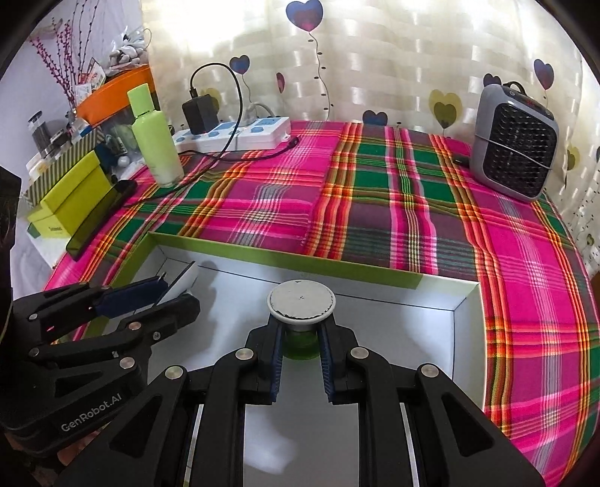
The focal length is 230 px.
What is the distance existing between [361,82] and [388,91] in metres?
0.050

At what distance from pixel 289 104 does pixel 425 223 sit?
343 mm

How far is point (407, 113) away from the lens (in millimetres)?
328

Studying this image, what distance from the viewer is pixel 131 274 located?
0.148 meters

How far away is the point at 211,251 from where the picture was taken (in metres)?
0.152

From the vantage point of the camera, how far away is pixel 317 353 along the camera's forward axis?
0.371ft

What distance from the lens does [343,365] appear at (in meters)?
0.073

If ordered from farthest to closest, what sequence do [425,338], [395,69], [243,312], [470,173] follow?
1. [395,69]
2. [470,173]
3. [243,312]
4. [425,338]

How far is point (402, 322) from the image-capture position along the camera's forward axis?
12.7 cm

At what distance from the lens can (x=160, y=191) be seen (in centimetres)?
27.7

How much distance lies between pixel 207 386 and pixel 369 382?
5.4cm

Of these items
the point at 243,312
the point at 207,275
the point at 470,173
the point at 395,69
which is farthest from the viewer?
the point at 395,69

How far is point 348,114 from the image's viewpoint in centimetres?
35.1

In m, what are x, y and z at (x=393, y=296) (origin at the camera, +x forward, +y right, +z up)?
(0.129, 0.057, -0.027)

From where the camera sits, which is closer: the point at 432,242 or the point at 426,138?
the point at 432,242

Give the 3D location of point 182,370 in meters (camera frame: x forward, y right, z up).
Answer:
(0.066, -0.040, -0.042)

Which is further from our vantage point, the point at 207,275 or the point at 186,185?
the point at 186,185

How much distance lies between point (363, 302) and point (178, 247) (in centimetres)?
14.1

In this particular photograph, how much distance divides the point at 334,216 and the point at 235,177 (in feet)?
0.452

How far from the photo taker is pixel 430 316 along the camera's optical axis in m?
0.125

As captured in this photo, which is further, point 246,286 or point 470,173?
point 470,173

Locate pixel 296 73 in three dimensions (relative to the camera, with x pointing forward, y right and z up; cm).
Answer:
(32.0, -0.2, 31.6)

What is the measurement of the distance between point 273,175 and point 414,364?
0.227 meters
